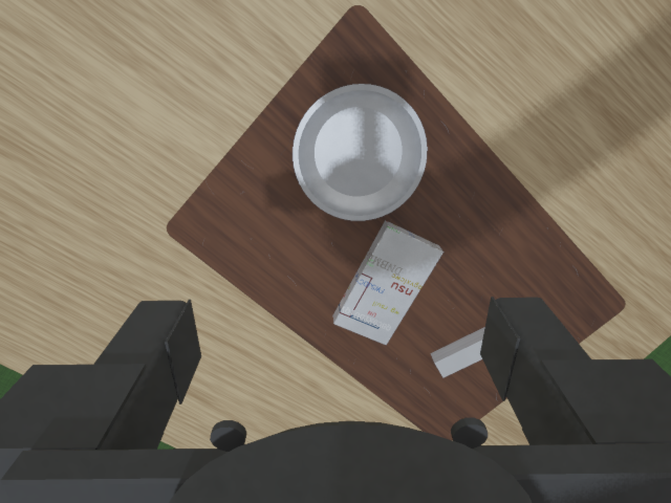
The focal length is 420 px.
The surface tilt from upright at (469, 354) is 90 deg.
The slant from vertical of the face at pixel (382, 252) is 89 deg.
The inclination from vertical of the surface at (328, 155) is 90 deg.
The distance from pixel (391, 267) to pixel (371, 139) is 4.8 in.
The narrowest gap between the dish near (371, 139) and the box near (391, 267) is 0.5 in.
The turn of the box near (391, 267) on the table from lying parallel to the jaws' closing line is 64 deg.
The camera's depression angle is 69 deg.
